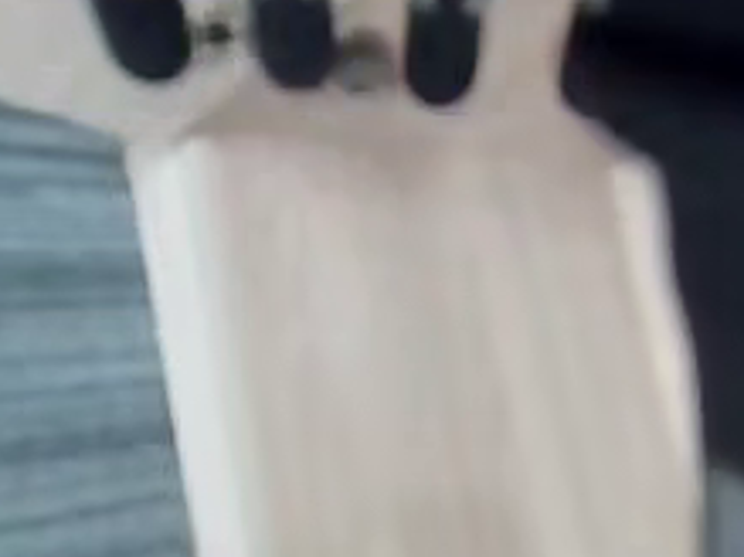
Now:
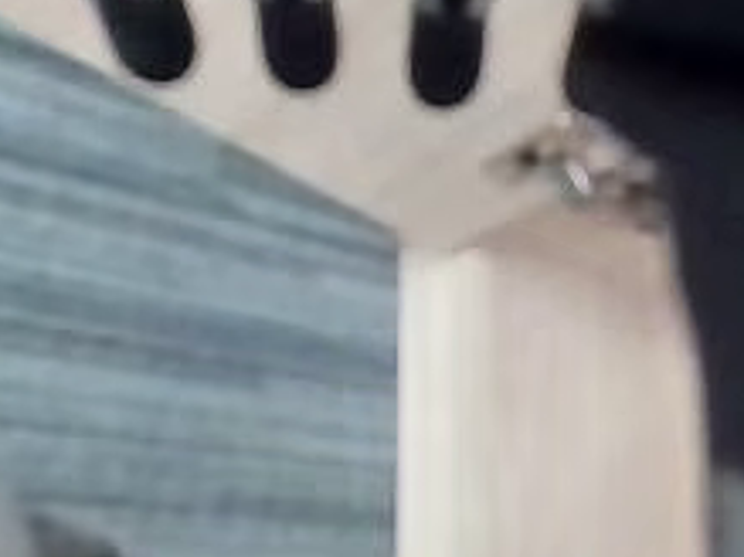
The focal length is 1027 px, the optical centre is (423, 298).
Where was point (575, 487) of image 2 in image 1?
[347, 362]
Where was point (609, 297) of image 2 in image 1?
[357, 166]
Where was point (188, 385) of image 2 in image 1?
out of view
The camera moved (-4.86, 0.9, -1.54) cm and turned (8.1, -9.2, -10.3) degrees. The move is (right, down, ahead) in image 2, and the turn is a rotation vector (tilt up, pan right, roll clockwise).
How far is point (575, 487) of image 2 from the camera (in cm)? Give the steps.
Match in image 1: (347, 362)
Lens distortion: small
With the camera's turn undone = (347, 362) rotated by (-8.1, 9.2, 10.3) degrees = (488, 510)
Parallax in x = 488 - 575 = -87 px
Pixels from centre = 488 - 423 = 65 px
Depth = (focal length * move right - pixels from centre * move ahead) / parallax = (1027 * (-4.86) - 65 * (-1.54)) / (-87) = (-4991.22 - (-100.1)) / (-87) = -4891.12 / (-87) = 56.2 cm
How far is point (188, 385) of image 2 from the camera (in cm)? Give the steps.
Match in image 1: out of view, so can't triangulate
Estimated depth ~ 52.2 cm
